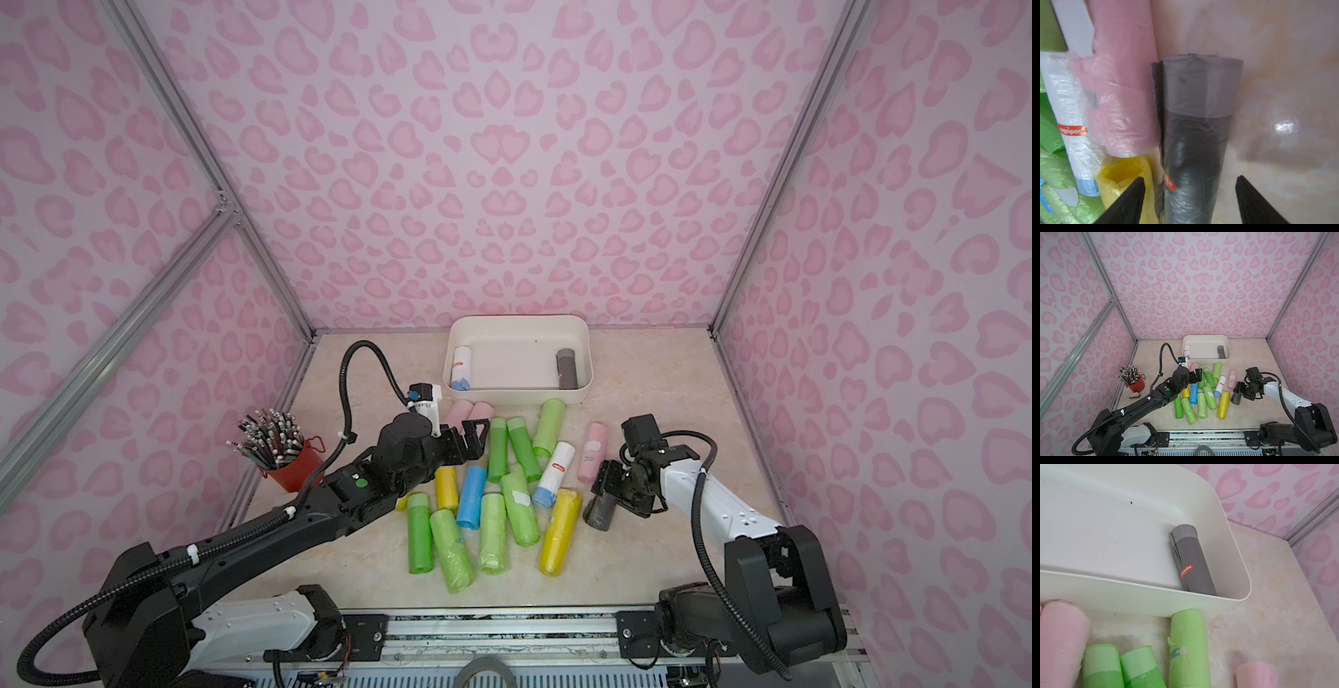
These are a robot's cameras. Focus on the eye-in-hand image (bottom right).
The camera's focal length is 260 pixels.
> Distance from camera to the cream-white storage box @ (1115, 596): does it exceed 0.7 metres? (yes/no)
no
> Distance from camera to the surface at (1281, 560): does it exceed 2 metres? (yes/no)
no
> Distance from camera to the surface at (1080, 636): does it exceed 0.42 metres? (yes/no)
no
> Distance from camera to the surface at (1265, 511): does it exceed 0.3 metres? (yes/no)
yes
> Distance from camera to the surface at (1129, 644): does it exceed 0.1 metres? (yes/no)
yes
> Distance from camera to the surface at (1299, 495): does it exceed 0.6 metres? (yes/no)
yes
